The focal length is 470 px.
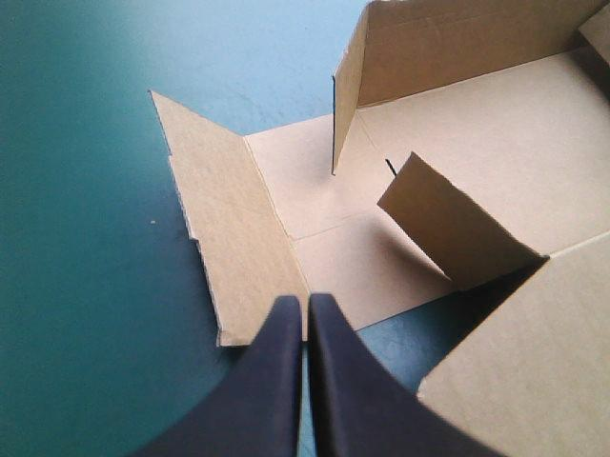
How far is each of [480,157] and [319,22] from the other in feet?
0.714

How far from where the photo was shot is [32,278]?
0.335 m

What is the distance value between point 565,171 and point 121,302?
0.364 m

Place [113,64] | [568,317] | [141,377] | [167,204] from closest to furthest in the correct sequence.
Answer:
[568,317], [141,377], [167,204], [113,64]

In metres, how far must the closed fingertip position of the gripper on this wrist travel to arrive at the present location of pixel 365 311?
0.220

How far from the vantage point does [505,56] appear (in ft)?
1.380

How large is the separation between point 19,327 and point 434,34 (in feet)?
1.170

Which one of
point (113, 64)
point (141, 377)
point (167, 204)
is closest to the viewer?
point (141, 377)

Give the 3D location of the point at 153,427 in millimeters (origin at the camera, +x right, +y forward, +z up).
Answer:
(-90, 290, -135)

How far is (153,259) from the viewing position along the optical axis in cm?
34.7

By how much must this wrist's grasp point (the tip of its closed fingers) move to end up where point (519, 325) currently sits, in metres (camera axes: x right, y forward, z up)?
(0.105, 0.112, -0.027)

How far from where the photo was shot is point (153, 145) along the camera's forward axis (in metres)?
0.399

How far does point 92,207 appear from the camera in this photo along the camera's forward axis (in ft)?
1.203

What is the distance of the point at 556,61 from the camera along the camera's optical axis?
44.6cm

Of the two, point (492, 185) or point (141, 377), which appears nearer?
point (141, 377)

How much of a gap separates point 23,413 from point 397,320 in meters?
0.245

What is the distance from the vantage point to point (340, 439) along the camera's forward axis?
6.2 centimetres

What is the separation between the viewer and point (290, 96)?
0.435 m

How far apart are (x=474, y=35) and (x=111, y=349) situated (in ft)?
1.155

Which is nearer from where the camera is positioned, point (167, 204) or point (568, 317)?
point (568, 317)

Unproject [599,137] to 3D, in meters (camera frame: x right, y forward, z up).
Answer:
(0.257, 0.412, 0.059)

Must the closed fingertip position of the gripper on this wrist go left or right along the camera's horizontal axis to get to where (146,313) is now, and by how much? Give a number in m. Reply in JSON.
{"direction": "left", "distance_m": 0.108}

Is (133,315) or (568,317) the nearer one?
(568,317)

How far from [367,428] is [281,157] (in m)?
0.343

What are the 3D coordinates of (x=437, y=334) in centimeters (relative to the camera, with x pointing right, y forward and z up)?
(9.3, 32.6, -8.9)

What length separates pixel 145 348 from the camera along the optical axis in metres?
0.313

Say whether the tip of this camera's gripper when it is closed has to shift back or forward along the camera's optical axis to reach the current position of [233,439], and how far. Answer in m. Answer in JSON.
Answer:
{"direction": "back", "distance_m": 0.059}
